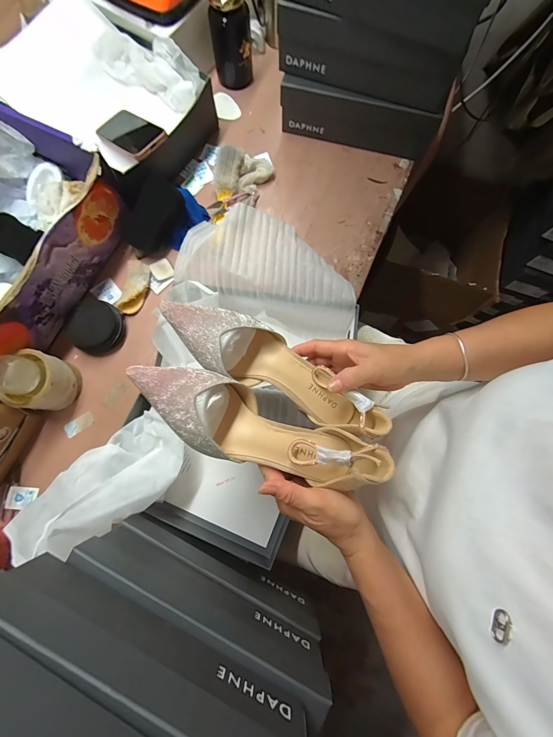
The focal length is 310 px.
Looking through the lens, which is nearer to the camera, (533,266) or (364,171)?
(364,171)

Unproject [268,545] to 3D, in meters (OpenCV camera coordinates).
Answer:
(-0.013, 0.284, 0.504)

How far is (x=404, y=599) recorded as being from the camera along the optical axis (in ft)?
1.00

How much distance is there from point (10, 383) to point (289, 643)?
0.52 m

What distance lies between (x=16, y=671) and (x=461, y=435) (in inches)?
15.35

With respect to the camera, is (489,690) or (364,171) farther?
(364,171)

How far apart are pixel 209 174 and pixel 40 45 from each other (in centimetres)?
34.4

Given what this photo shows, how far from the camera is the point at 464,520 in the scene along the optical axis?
0.816ft

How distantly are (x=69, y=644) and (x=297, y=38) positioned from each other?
2.703 ft

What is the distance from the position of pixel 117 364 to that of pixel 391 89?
0.68 meters

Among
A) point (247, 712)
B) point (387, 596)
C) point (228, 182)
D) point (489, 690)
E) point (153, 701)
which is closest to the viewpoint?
point (489, 690)

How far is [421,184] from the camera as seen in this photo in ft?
3.44

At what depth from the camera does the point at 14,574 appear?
0.904ft

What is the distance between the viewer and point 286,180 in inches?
25.04

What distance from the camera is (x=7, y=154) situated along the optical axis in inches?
21.54

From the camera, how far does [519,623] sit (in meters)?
0.19

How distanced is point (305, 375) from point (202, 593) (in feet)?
0.92

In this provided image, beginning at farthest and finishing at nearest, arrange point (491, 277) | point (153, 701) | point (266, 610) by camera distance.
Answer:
point (491, 277) > point (266, 610) > point (153, 701)

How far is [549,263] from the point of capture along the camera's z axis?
793 millimetres

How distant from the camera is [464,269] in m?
1.18

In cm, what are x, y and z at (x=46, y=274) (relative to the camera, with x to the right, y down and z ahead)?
(-35.6, -14.6, 48.8)

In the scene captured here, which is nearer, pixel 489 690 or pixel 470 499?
pixel 489 690

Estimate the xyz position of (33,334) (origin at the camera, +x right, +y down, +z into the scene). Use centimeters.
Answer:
(-39.9, -5.6, 51.5)
